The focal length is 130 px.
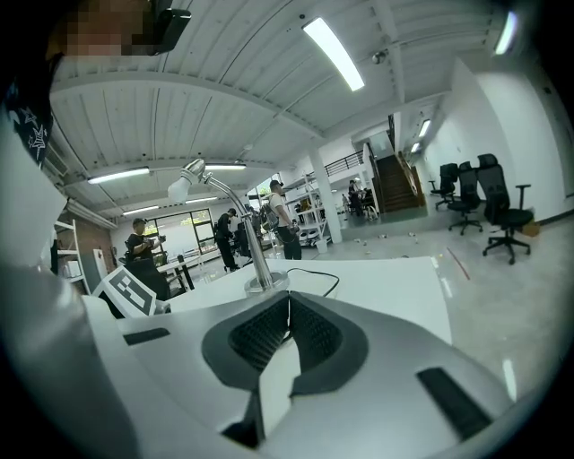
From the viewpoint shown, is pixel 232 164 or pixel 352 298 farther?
pixel 232 164

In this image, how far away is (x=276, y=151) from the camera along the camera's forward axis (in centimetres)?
346.0

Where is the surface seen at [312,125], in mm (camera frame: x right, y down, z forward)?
(541, -2282, 2601)

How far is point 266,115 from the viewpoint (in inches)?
80.06

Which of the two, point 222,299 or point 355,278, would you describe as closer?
point 355,278

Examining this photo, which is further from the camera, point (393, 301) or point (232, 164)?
point (232, 164)

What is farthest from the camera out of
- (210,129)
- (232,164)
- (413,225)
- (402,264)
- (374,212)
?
(374,212)

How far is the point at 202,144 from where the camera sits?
2.243 m

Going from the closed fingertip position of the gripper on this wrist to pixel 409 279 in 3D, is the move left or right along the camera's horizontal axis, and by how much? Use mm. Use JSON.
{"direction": "right", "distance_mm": 284}

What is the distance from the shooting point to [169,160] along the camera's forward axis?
216.6 cm

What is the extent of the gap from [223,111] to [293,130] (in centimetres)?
159.3

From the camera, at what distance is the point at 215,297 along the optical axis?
1.387 ft

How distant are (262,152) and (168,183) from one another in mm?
2923

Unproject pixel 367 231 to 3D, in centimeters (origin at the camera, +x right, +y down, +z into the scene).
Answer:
(188.9, 13.0, 297.5)

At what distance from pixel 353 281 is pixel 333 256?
7.721ft

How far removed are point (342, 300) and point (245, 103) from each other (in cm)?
237.9

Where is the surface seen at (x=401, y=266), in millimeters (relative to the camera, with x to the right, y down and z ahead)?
(305, 109, 295)

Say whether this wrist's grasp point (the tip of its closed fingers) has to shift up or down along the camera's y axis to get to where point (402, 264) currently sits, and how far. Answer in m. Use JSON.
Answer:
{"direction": "down", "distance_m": 0.053}

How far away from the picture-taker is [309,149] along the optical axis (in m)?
3.341

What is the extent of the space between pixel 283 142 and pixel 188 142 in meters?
2.203

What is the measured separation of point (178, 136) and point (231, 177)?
104.36 inches

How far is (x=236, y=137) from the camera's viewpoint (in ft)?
7.981

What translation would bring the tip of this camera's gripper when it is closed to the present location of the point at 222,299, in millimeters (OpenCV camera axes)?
(-211, 192, 285)

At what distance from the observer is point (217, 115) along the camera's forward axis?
1.677 meters

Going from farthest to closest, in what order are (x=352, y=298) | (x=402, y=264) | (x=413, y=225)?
(x=413, y=225) → (x=402, y=264) → (x=352, y=298)

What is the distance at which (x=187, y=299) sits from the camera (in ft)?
1.396

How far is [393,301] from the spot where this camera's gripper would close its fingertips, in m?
0.246
